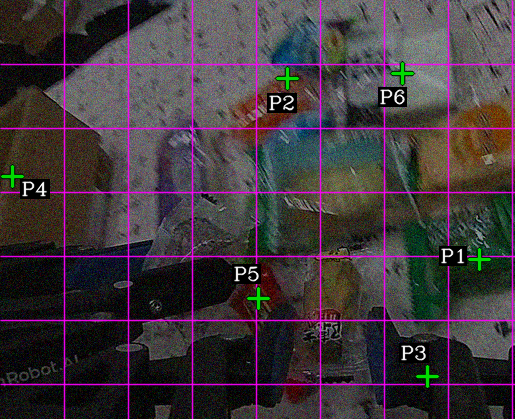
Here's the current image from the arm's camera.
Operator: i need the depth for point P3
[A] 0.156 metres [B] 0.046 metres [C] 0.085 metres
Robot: [C] 0.085 metres
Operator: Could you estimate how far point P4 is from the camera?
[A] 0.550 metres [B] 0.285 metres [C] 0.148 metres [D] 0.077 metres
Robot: [B] 0.285 metres
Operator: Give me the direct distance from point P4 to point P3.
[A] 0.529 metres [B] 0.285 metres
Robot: [B] 0.285 metres
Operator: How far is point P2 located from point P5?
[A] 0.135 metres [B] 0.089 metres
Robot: [A] 0.135 metres
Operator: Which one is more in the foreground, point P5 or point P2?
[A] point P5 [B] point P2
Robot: [A] point P5
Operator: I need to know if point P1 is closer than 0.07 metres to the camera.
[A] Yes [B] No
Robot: [B] No
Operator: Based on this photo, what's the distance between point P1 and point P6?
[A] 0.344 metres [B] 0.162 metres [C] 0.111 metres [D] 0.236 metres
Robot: [C] 0.111 metres
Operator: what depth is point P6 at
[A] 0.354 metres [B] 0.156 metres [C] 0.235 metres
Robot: [C] 0.235 metres
